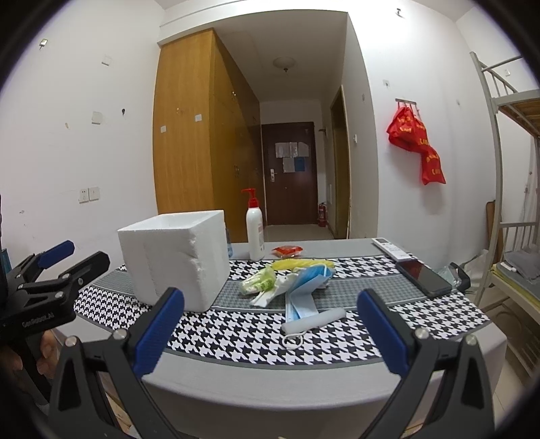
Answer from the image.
1. I'm wondering how far the phone at pixel (424, 277) is from the white foam box at pixel (177, 260).
50.6cm.
2. I'm wondering how far the houndstooth table cloth at pixel (236, 331) is from the white roll at pixel (314, 319).
12.4cm.
3. I'm wondering how far the white remote at pixel (392, 250) is from the red packet at pixel (288, 250).
30.8cm.
4. I'm wondering how far the spot at (257, 151) is from the green-white packet at pixel (258, 282).
343.2cm.
5. I'm wondering how far the spot at (199, 242) is from the spot at (244, 196).
233.2cm.
